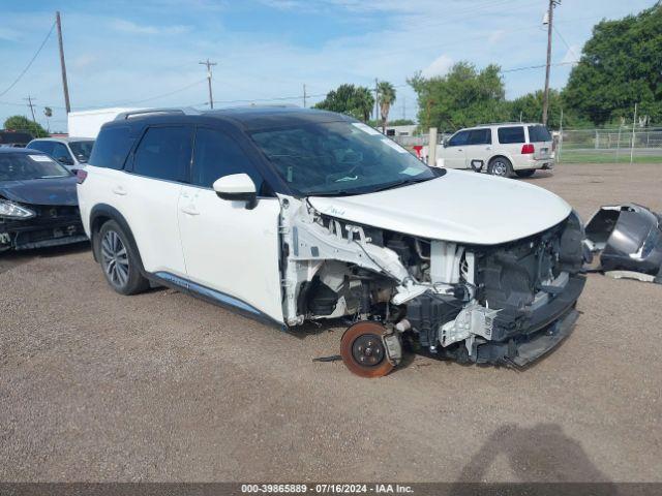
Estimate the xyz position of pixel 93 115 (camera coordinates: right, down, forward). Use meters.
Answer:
(-8.16, -4.57, 18.70)

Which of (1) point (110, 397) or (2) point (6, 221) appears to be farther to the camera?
(2) point (6, 221)

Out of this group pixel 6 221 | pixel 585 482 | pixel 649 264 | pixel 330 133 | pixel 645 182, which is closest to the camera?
pixel 585 482

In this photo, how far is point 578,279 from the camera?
4211 millimetres

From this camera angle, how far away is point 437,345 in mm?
3490

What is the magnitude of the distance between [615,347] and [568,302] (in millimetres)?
805

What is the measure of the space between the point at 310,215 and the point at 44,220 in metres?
5.64

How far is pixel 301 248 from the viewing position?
3775 millimetres

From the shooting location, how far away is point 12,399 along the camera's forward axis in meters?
3.80

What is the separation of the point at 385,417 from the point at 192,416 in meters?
1.23

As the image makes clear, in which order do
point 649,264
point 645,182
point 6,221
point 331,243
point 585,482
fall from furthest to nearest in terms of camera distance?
point 645,182
point 6,221
point 649,264
point 331,243
point 585,482

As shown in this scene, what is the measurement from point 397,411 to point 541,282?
4.62ft

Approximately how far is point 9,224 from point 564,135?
30426 millimetres

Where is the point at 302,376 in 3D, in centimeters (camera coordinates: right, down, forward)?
(-21, 94, 396)

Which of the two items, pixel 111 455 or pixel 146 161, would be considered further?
pixel 146 161

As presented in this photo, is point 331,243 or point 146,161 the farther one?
point 146,161

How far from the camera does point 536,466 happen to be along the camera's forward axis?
288 centimetres

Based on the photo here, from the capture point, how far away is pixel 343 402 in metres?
3.58

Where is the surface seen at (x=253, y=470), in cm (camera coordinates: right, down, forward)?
(-42, 120, 294)

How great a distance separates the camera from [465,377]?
3.85 meters

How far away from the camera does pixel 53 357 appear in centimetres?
448

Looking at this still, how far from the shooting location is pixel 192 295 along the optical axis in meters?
4.84

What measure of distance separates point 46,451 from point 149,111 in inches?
153
